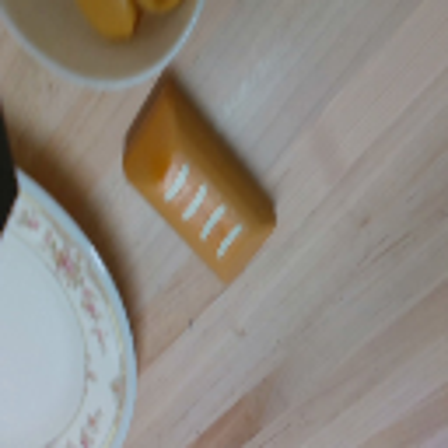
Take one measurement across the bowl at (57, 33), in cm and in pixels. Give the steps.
Real span ~ 8.2 cm
Opposite edges: (22, 45), (183, 45)
Apparent span = 183 - 22 = 161 px
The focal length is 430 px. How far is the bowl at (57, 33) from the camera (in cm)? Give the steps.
Distance = focal length * real span / apparent span = 430 * 8.2 / 161 = 21.9 cm
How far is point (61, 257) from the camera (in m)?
0.294
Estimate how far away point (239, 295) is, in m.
0.318
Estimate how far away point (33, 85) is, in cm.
25.6
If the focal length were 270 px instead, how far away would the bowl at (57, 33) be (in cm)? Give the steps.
Distance = focal length * real span / apparent span = 270 * 8.2 / 161 = 13.8 cm
